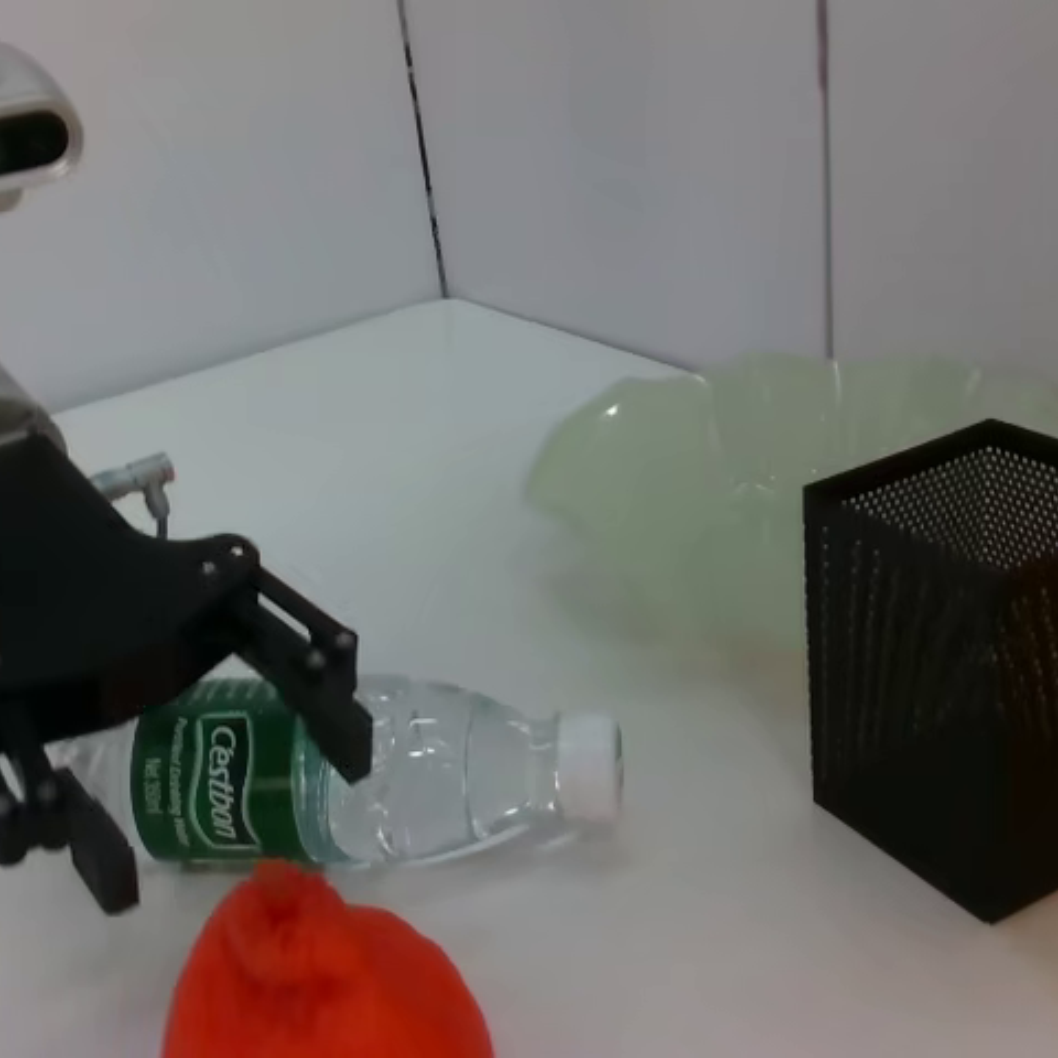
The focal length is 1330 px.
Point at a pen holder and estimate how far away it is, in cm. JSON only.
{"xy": [926, 761], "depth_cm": 36.7}
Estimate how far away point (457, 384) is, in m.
0.858
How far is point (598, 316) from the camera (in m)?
0.877
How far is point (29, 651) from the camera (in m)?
0.314
